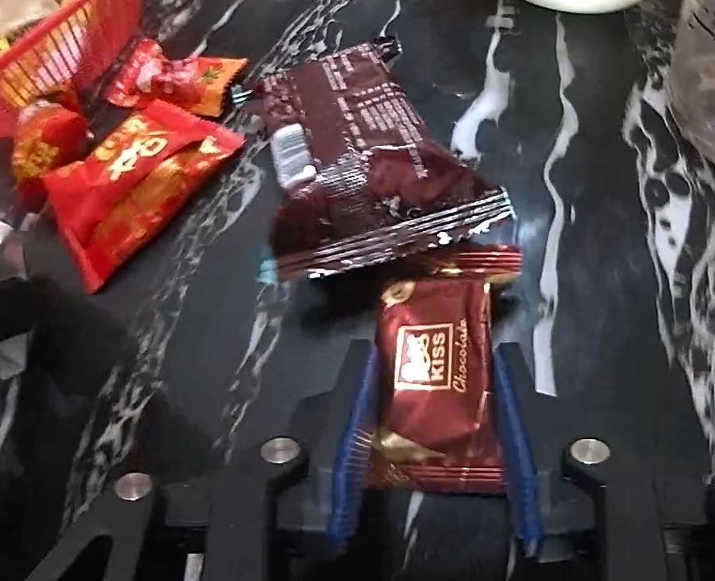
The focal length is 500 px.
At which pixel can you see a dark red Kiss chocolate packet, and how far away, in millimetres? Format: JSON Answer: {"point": [439, 387], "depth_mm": 113}
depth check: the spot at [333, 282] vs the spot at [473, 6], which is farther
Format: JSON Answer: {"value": "spot at [473, 6]"}
